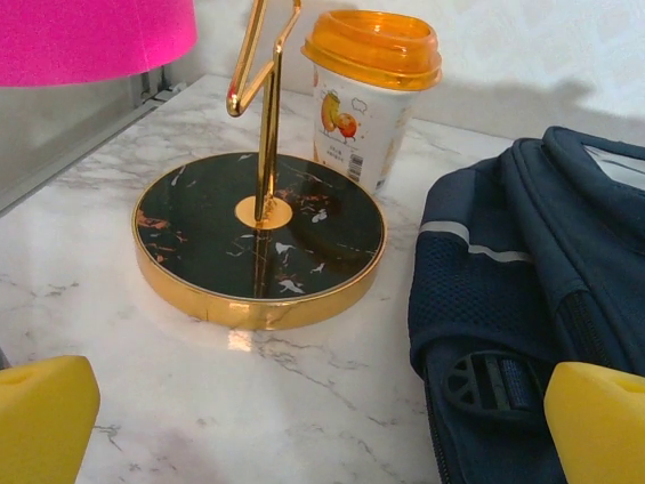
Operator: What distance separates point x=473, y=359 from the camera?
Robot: 18.4cm
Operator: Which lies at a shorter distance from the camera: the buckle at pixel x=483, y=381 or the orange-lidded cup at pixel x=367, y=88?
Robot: The buckle
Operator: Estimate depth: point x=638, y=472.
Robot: 6.9cm
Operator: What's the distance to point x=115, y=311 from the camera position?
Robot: 22.9cm
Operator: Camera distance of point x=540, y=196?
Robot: 23.6cm
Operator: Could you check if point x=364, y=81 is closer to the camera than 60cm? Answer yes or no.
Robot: Yes
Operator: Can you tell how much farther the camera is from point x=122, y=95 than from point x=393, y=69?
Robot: 18.0cm
